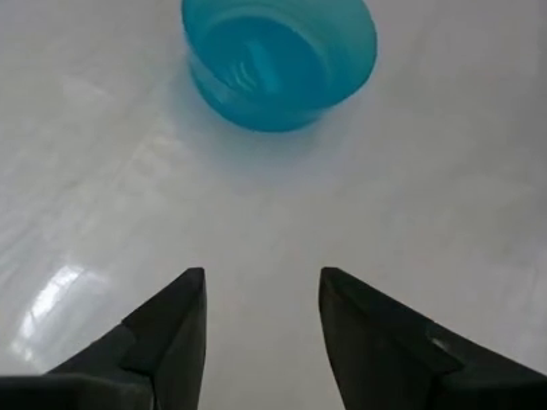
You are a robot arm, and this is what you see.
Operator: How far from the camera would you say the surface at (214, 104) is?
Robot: The camera is 27.2 centimetres from the surface at (214, 104).
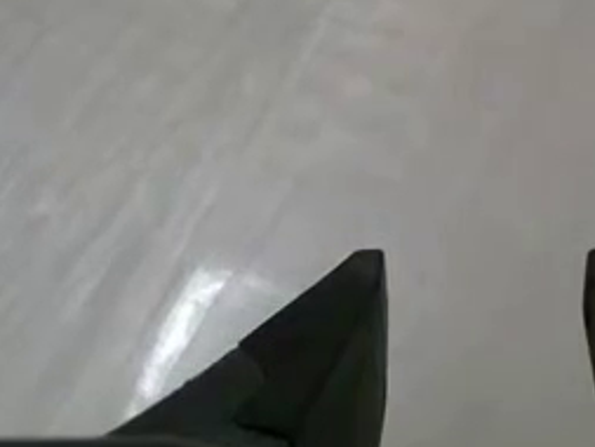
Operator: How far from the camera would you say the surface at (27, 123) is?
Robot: The camera is 25.9 centimetres from the surface at (27, 123).
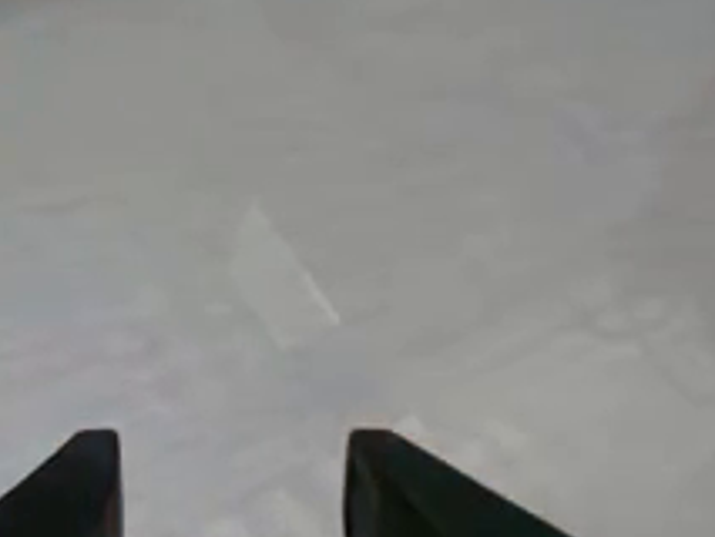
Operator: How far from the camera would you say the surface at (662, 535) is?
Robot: The camera is 30.7 centimetres from the surface at (662, 535).
